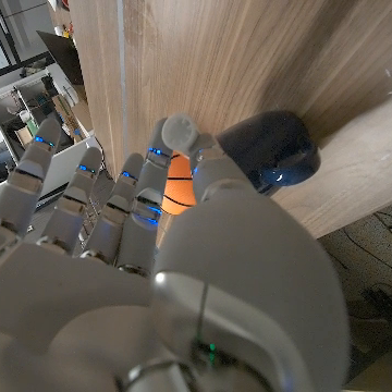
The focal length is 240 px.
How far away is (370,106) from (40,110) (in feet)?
7.996

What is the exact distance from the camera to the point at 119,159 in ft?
2.821

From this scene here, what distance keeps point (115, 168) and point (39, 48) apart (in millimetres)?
1858

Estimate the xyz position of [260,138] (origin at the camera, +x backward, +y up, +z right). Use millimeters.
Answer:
(-258, 51, 58)

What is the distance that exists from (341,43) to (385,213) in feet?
4.210

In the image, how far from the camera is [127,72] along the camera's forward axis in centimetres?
50.7

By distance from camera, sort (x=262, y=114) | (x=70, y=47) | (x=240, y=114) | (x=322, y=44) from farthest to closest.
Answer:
(x=70, y=47) → (x=240, y=114) → (x=262, y=114) → (x=322, y=44)

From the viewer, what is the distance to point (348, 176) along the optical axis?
0.937 ft

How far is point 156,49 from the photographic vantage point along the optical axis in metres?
0.405

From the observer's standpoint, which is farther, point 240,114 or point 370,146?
point 240,114

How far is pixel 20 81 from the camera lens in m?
1.932

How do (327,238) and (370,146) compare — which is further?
(327,238)

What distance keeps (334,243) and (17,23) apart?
8.869ft

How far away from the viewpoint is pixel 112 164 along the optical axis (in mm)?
955

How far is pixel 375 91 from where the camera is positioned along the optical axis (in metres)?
0.236

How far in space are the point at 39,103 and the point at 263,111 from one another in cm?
244.0

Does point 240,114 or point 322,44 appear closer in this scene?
point 322,44

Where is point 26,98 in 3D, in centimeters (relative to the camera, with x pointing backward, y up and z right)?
(-204.5, 88.7, -163.7)

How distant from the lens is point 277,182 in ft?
0.746

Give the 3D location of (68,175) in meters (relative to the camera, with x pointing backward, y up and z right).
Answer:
(-1.993, 0.172, -1.162)

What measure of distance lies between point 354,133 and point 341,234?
1411mm

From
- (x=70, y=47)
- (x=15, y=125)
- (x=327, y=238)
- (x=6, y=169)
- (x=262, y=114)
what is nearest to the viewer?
(x=262, y=114)

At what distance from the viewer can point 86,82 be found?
0.733m
